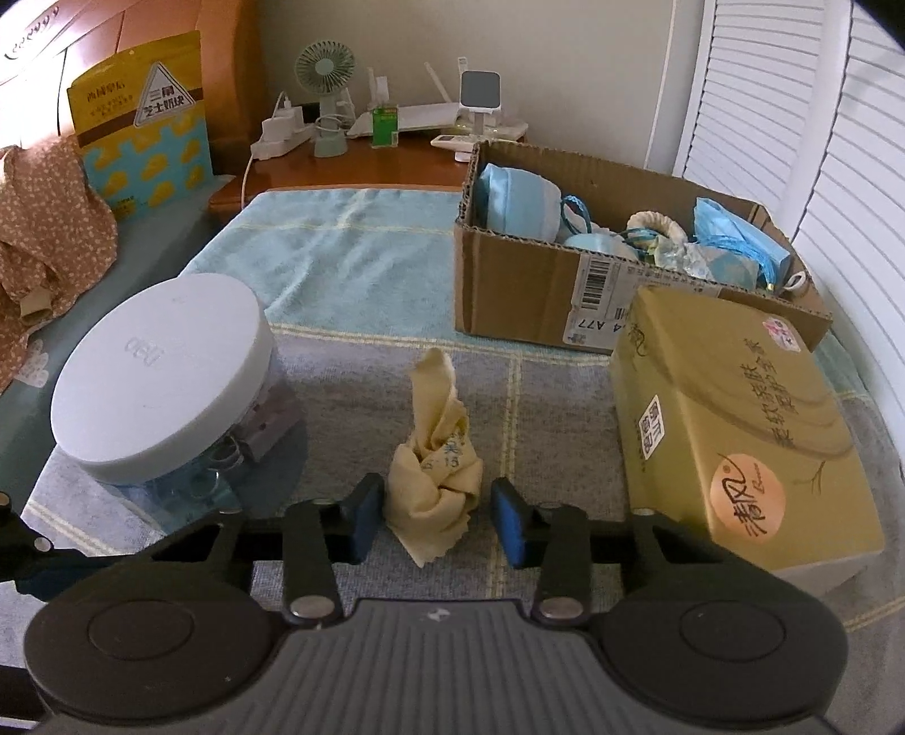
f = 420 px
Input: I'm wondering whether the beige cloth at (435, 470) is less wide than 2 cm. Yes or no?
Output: no
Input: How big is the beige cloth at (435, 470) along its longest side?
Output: about 7.5 cm
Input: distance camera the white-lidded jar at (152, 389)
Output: about 11.6 cm
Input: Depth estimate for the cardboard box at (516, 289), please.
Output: about 19.8 cm
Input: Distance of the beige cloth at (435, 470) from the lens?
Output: about 15.0 cm
